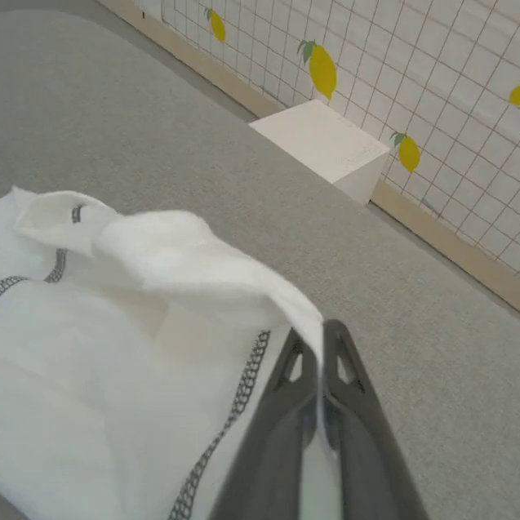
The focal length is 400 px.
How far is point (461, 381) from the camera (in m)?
0.28
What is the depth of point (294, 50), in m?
0.89
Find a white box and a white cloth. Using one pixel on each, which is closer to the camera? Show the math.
White box: at (316, 135), depth ≈ 82.8 cm
White cloth: at (77, 386), depth ≈ 20.3 cm
Comparison: 20.3 < 82.8
Closer: white cloth
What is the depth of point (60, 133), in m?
0.34
